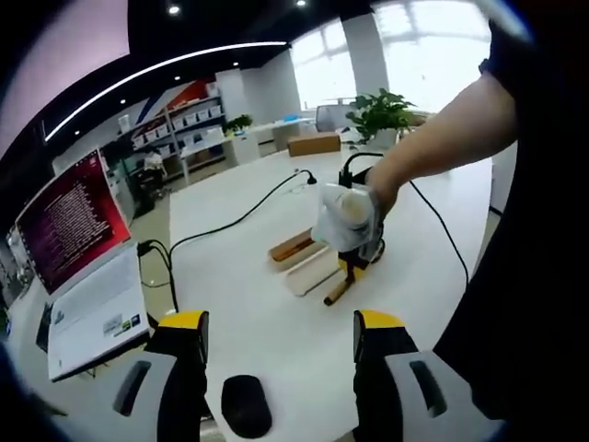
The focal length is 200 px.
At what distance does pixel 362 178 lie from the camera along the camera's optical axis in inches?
10.04

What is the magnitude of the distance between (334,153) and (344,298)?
85.6 cm

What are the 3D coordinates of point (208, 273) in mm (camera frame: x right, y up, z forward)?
(-188, -115, 407)

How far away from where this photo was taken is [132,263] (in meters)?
0.28

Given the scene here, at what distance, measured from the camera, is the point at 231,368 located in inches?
8.75

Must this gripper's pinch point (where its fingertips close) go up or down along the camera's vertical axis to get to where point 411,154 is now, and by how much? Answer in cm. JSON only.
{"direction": "up", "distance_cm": 13.9}

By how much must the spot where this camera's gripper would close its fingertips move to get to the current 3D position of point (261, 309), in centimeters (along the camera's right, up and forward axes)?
(-4.7, -9.7, 18.5)

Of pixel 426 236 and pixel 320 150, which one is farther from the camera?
pixel 320 150

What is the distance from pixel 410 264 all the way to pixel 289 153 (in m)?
0.90

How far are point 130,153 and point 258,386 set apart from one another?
4.96 metres

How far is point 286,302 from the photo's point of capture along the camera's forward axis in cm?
31.5

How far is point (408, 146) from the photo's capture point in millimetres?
207

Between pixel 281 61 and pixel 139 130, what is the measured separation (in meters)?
3.61

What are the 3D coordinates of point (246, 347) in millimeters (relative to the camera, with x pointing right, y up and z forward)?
(-69, -192, 253)

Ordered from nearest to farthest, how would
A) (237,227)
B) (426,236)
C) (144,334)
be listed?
(144,334) < (426,236) < (237,227)

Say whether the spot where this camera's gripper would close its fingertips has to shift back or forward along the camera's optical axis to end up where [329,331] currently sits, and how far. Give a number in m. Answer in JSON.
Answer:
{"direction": "forward", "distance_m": 0.130}

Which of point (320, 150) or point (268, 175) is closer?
point (268, 175)

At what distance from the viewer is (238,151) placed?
2.94m

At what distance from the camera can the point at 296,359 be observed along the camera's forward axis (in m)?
0.23

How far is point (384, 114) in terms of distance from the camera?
86.6 centimetres

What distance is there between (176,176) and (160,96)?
2057mm

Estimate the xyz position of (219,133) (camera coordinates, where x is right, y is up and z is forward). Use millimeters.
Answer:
(-1115, 1397, 2678)

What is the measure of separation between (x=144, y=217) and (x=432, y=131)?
357.5 cm

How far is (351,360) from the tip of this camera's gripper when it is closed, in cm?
18.2

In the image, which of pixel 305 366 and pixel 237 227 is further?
pixel 237 227

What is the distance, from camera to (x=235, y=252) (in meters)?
0.46

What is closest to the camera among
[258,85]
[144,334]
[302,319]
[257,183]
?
[144,334]
